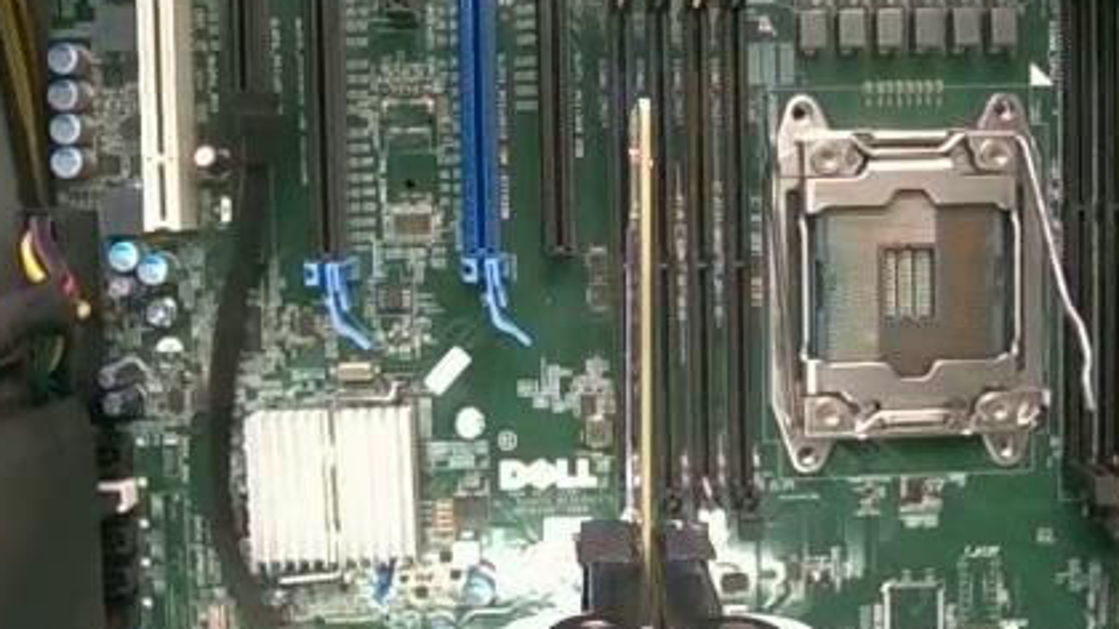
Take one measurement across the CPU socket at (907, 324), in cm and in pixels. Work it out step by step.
Physical span ≈ 8.3 cm
Opposite edges: (905, 133), (909, 436)
Span in pixels = √((909 − 905)² + (436 − 133)²) = 303 px
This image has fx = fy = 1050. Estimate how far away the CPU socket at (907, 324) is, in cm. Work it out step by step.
Distance = focal length × physical span ÷ span in pixels = 1050 × 8.3 ÷ 303 = 28.8 cm
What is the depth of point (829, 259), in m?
0.29
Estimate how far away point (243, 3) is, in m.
0.28
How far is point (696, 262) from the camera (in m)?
0.28
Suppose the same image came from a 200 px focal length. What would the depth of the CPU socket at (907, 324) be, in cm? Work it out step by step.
Distance = focal length × physical span ÷ span in pixels = 200 × 8.3 ÷ 303 = 5.5 cm
